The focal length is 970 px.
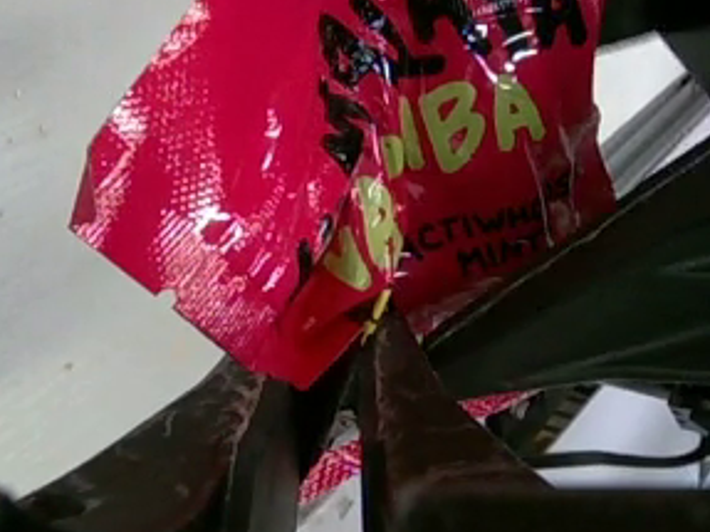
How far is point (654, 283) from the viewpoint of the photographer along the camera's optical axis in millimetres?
128

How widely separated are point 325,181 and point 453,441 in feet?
0.124

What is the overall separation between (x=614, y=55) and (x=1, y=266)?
1.323 feet

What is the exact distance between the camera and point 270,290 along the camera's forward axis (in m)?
0.113

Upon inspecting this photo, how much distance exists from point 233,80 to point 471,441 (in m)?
0.046

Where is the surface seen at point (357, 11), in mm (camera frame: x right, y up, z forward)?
(0, 31, 116)

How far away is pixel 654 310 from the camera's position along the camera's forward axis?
0.135 metres

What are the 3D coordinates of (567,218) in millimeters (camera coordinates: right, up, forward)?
(32, 7, 143)

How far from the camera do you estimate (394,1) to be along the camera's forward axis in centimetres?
11.8

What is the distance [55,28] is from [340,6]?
154 millimetres

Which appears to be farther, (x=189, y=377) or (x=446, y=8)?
(x=189, y=377)

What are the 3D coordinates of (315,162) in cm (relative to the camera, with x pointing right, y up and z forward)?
(-0.5, 1.2, 11.5)

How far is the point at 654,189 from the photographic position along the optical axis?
123mm

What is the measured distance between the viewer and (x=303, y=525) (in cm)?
36.6

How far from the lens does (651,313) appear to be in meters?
0.135

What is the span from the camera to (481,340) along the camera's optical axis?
13.1 cm

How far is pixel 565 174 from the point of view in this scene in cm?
14.1

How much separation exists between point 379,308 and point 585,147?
0.131ft

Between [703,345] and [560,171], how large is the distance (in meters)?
0.035

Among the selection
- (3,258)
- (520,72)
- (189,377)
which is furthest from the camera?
(189,377)

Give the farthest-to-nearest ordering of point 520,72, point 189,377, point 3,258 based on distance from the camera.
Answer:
point 189,377 > point 3,258 > point 520,72

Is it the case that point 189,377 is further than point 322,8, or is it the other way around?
point 189,377

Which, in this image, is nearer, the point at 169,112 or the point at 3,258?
the point at 169,112
